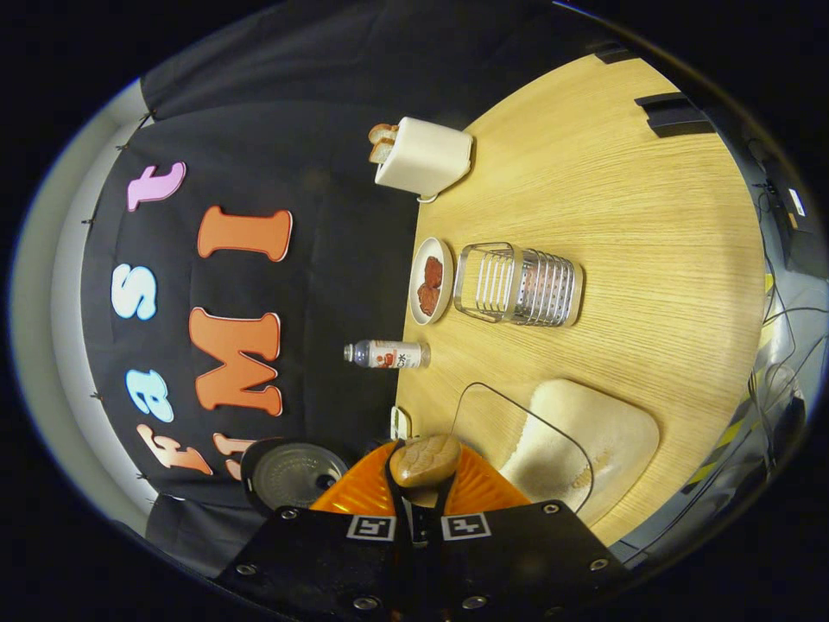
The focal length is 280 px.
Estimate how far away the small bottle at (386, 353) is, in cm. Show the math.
Actual size: about 18.5 cm
Edges: (344, 352), (429, 356)
Size in the image = sqrt((429 - 344)^2 + (356 - 352)^2) = 85 px
Distance from the camera = focal length * actual size / size in the image = 280 * 18.5 / 85 = 60.9 cm
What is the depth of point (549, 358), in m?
0.29
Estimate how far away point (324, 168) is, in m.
0.68
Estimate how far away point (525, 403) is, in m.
0.31
